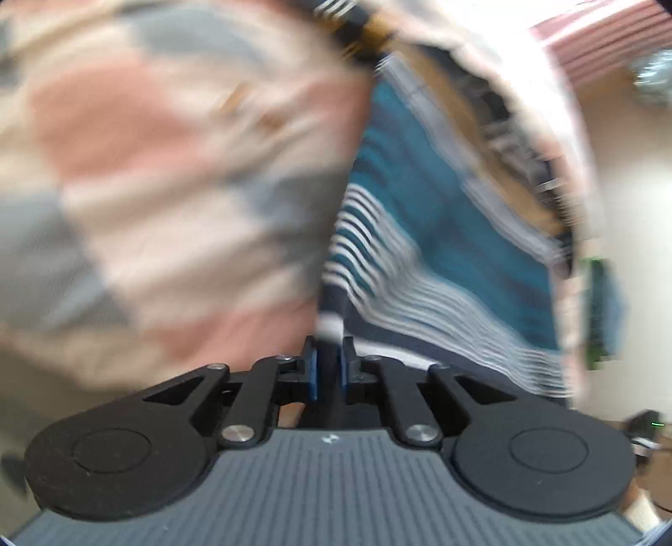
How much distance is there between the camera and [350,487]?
4.7cm

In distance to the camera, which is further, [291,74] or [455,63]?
[455,63]

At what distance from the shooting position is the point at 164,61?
7.40 inches

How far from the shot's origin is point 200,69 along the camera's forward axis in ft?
0.668

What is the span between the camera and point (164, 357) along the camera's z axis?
184 millimetres

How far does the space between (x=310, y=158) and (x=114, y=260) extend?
6.52 inches

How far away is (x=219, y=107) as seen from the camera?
0.210 metres

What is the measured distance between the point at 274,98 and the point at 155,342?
0.686ft

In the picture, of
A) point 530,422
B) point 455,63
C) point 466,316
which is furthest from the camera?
point 455,63

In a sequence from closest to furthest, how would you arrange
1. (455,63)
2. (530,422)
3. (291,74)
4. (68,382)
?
(530,422) < (68,382) < (291,74) < (455,63)

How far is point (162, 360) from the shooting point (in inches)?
7.22

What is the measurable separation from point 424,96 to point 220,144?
23.6cm

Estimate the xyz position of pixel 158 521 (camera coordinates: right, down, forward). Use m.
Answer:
(-0.028, 0.041, 0.034)

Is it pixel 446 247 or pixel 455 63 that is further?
pixel 455 63

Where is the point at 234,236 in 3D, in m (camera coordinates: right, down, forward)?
(-0.065, -0.026, 0.209)

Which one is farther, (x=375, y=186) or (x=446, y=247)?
(x=446, y=247)

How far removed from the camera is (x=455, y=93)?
1.169ft

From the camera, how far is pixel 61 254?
0.496 feet

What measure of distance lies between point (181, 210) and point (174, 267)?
3.8 centimetres

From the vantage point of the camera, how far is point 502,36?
24.08 inches

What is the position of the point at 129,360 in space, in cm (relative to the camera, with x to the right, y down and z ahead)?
(-13.2, 5.6, 17.4)

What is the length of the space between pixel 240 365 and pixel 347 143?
20.0cm

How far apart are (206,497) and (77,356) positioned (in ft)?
0.621
